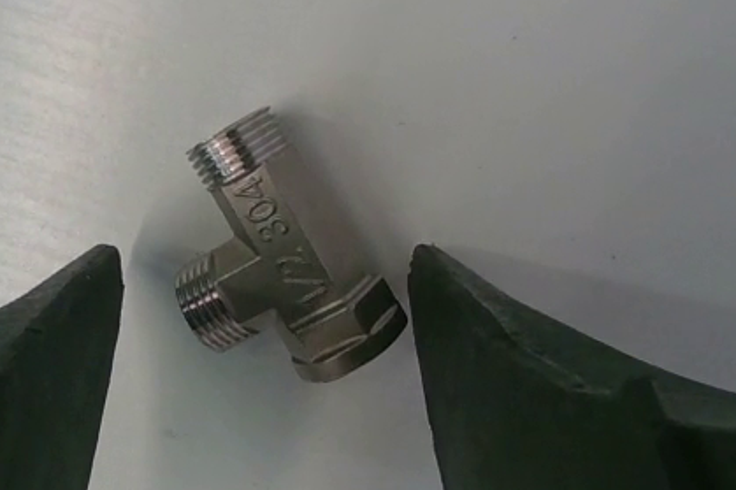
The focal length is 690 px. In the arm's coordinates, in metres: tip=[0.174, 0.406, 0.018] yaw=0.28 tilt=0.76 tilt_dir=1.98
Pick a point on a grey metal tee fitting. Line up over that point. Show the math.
Grey metal tee fitting: pixel (285, 271)
Spot straight below the gripper: (264, 259)
Offset right in the image ≈ 0.005 m
Offset up in the image ≈ 0.001 m
Image right, in the arm's axes = (cos(yaw), sin(yaw)) = (cos(0.28), sin(0.28)) = (0.961, 0.276)
Image up, in the arm's axes = (-sin(yaw), cos(yaw)) = (-0.276, 0.961)
Move = offset right · image right + offset up · image up = 0.005 · (0.961, 0.276) + 0.001 · (-0.276, 0.961) = (0.005, 0.002) m
Goal = tip + move = (0.174, 0.406) + (0.005, 0.002) = (0.179, 0.408) m
Distance to move = √(0.005² + 0.002²) = 0.005 m
Lined up to begin with (within 0.02 m)? 0.005 < 0.02, so yes
